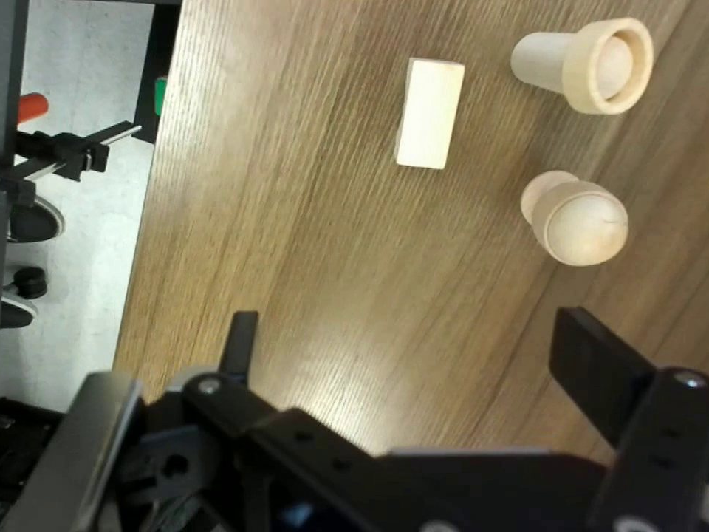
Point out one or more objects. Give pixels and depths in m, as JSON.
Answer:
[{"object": "wooden cylinder", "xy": [536, 61], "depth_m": 0.301}]

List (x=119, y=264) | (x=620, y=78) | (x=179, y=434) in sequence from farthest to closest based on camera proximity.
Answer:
(x=119, y=264), (x=620, y=78), (x=179, y=434)

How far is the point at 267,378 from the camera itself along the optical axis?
43.6cm

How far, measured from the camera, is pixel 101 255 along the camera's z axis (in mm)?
1153

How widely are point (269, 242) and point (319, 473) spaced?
0.315m

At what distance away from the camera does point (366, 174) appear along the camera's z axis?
36.6cm

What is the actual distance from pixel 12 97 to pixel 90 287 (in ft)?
3.113

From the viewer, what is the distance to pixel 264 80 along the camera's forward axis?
341mm

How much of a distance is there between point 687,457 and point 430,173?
295 mm

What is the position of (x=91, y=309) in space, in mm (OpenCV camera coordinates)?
(-603, 101, 1206)

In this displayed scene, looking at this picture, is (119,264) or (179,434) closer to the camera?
(179,434)

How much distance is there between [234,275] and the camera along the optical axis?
397 millimetres

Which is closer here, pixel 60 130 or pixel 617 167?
pixel 617 167

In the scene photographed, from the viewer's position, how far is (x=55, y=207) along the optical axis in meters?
1.102

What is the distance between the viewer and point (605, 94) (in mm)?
261

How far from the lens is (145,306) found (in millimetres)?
407

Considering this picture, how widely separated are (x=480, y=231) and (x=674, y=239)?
0.131 metres

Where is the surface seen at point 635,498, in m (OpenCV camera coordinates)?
(0.037, 0.031, 0.075)
